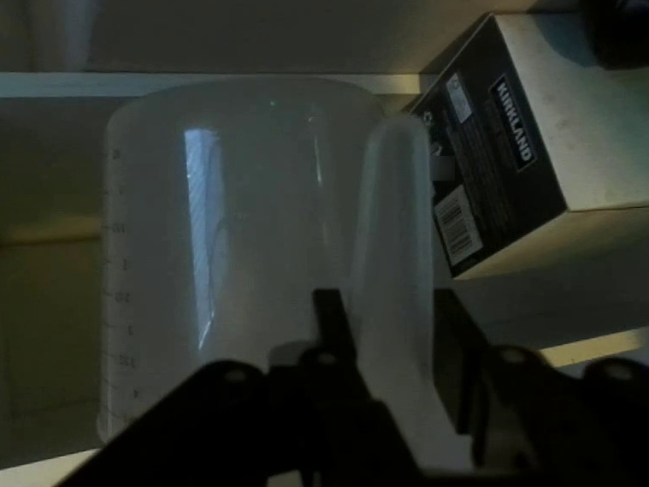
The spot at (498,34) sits 32.5 cm from the camera.
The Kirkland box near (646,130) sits 32.8 cm from the camera.
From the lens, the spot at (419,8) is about 31.0 cm away.
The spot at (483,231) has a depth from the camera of 35.4 cm.
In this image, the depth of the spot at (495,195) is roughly 34.2 cm.
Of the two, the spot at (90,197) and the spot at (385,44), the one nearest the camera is the spot at (385,44).
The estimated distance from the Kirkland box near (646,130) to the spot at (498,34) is 8.8 cm.
